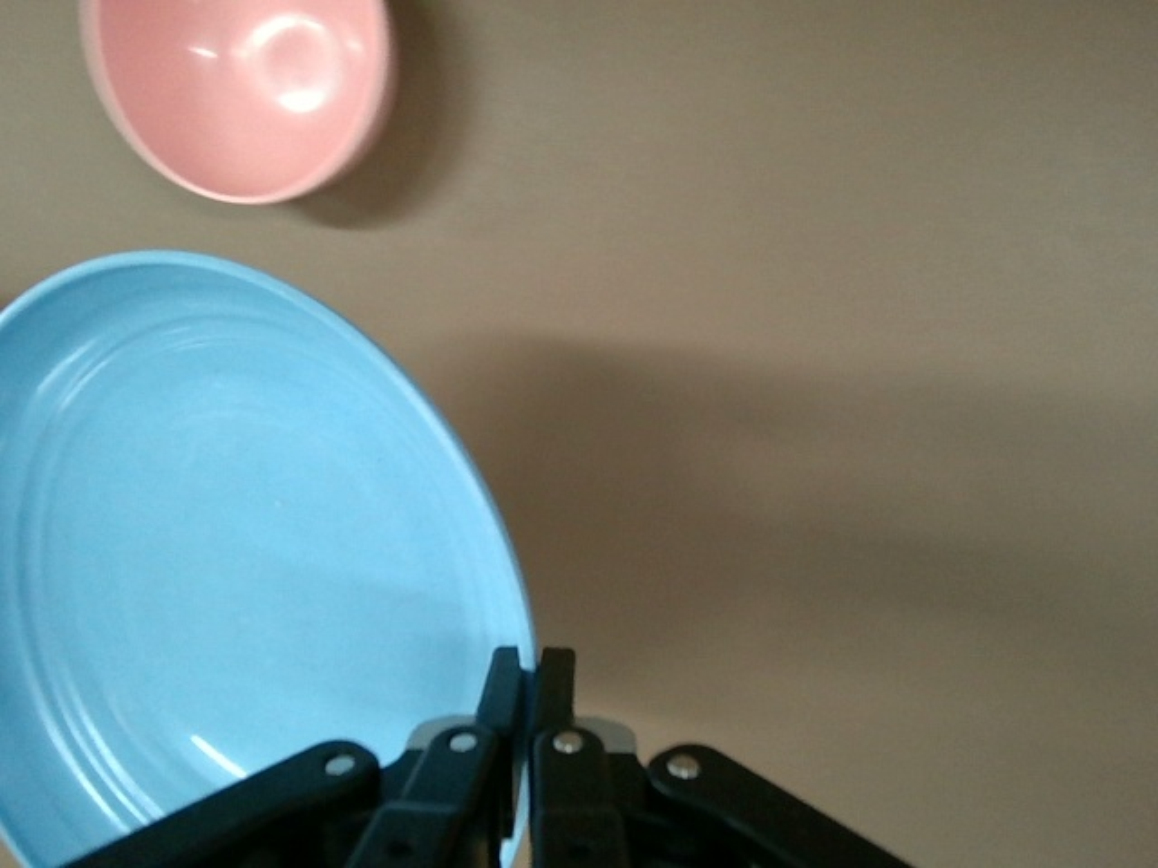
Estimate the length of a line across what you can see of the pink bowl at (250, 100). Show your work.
Actual size ≈ 13.3 cm
Edges: (104, 102), (391, 102)
Apparent size = 391 - 104 = 287 px
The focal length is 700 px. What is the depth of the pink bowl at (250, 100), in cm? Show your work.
Depth = focal length × actual size / apparent size = 700 × 13.3 / 287 = 32.4 cm
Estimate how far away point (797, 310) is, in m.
0.347
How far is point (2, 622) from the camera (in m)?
0.189
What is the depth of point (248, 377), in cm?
17.5
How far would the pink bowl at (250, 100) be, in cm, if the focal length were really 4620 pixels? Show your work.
Depth = focal length × actual size / apparent size = 4620 × 13.3 / 287 = 214.1 cm
